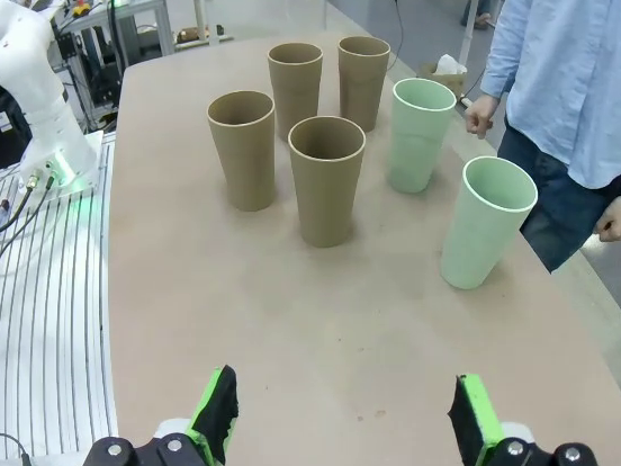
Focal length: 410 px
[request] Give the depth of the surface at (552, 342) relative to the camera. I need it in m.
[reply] Close to 0.44 meters.
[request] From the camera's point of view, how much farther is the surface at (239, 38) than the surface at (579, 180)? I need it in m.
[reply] Roughly 2.55 meters.
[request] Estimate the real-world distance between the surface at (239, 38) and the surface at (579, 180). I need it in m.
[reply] Just about 3.20 meters.
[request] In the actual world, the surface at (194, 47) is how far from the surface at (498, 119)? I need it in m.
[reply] Straight line: 2.51 meters.
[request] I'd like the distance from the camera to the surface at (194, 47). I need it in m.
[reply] That's 3.13 meters.
